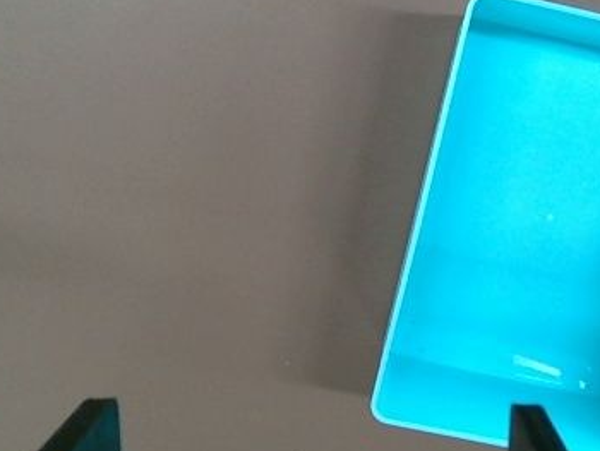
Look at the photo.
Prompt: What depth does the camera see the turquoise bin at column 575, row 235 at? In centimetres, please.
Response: Approximately 55 centimeters.

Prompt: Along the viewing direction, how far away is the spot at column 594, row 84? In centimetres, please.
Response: Approximately 52 centimeters.

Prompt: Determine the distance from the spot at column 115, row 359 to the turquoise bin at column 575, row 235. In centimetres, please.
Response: Approximately 42 centimeters.

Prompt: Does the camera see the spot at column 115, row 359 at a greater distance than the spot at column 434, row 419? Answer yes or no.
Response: Yes.

